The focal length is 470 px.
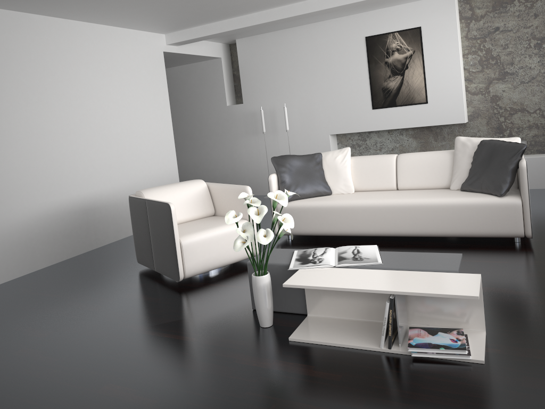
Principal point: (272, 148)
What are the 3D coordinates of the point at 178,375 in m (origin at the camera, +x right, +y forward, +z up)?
(-0.47, 2.31, -1.12)

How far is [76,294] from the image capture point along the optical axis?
370cm

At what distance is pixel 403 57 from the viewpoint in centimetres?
623

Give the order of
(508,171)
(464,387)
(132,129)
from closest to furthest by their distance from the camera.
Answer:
(464,387), (508,171), (132,129)

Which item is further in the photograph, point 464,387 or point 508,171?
point 508,171

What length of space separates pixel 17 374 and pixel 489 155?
12.2 ft

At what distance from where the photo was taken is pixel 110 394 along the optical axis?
7.23 feet

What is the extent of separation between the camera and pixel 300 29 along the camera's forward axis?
6874mm

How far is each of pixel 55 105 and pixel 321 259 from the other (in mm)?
3411

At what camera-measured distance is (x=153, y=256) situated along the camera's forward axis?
3.89 m

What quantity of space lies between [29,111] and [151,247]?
6.35ft

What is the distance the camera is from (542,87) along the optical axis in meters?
5.77

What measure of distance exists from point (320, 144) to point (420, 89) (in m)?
1.62

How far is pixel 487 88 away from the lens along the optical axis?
6061mm

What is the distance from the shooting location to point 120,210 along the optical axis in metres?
5.49

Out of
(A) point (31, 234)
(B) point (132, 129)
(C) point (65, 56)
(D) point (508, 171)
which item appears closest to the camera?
(D) point (508, 171)

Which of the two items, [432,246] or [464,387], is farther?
[432,246]

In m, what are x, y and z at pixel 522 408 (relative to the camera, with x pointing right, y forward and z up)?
(0.96, 1.79, -0.99)

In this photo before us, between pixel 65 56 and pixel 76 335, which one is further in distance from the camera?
pixel 65 56

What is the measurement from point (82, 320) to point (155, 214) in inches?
36.3

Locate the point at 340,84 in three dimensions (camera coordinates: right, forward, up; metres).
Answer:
(0.97, 6.68, 0.91)

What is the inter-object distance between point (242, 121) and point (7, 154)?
3.77 metres

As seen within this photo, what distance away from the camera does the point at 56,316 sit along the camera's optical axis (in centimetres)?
327
